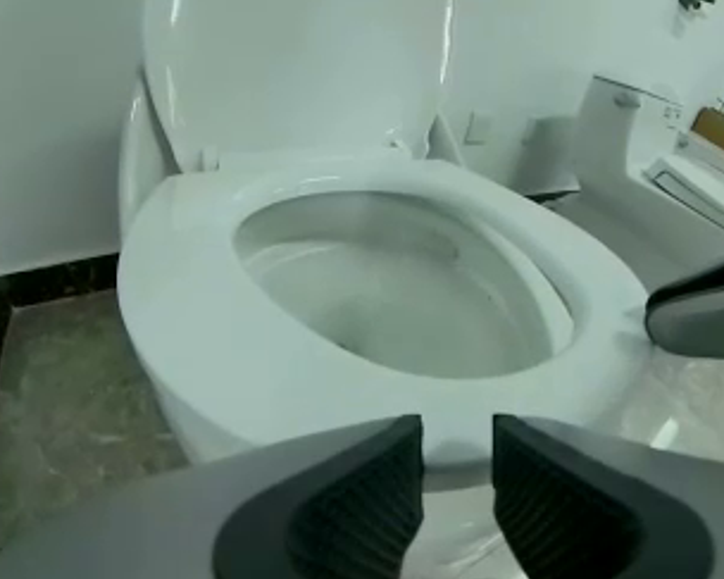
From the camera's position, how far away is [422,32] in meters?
0.395

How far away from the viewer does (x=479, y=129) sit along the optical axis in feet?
3.058

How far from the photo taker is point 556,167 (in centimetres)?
118.4

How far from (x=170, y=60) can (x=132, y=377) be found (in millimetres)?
576

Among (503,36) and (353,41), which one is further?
(503,36)

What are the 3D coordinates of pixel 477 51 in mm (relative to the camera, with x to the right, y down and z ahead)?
(267, -604, 754)

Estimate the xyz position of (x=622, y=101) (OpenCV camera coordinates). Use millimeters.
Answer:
(665, -493, 693)

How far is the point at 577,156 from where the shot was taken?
89.3 cm

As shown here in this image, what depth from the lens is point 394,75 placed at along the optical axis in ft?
1.377

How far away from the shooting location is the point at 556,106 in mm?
968

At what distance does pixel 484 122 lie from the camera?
0.920 metres

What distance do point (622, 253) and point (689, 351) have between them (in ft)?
3.354

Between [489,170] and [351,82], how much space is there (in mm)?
780

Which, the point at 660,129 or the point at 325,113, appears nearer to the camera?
the point at 325,113

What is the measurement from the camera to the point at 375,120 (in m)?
0.445

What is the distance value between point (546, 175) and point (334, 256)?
1088mm

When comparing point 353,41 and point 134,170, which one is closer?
point 134,170

